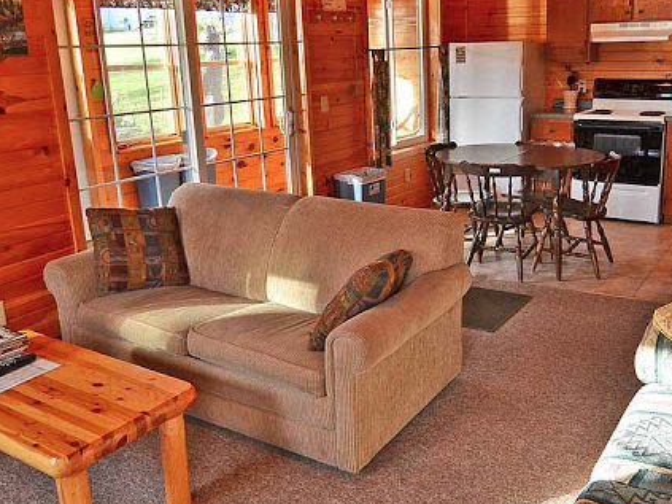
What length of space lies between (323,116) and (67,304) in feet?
8.06

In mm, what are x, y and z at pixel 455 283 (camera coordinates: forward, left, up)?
(2835, -505, -131)

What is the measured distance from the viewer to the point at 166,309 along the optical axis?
312cm

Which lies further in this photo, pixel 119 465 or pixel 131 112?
pixel 131 112

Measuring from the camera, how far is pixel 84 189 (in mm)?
3784

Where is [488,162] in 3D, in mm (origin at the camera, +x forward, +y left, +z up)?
(4270, -986, 573)

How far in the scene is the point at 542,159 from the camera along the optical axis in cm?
436

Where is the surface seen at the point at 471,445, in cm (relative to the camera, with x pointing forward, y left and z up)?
(270, -54, -76)

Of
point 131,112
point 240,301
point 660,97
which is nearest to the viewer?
point 240,301

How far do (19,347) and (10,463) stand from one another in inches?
18.5

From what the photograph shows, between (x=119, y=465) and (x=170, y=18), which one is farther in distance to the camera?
(x=170, y=18)

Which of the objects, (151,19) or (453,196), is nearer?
(151,19)

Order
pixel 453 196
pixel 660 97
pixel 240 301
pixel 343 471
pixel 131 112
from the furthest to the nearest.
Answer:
1. pixel 660 97
2. pixel 453 196
3. pixel 131 112
4. pixel 240 301
5. pixel 343 471

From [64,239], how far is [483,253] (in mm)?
2858

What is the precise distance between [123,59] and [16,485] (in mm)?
2185

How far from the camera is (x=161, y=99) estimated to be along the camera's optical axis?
4.08 metres

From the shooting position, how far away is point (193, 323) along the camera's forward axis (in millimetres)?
2961

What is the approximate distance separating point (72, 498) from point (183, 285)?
4.55 feet

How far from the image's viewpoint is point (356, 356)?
236 cm

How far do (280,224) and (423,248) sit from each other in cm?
74

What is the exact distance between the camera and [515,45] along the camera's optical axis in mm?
5882

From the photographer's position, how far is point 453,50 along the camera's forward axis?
6.23 m

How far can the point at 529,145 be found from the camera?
16.4ft
